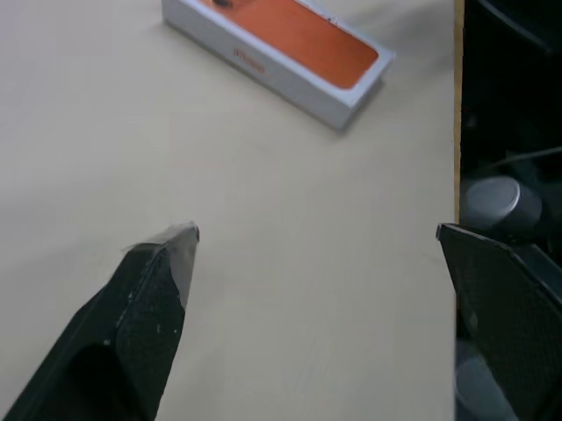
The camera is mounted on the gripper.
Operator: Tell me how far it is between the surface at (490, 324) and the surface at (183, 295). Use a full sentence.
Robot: Measured point to point, the surface at (490, 324) and the surface at (183, 295) are 73 mm apart.
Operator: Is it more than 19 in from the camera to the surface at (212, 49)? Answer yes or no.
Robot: No
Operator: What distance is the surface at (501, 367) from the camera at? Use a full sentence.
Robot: The surface at (501, 367) has a depth from the camera of 74 mm.
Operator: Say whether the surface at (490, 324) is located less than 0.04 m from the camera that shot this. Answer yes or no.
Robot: No
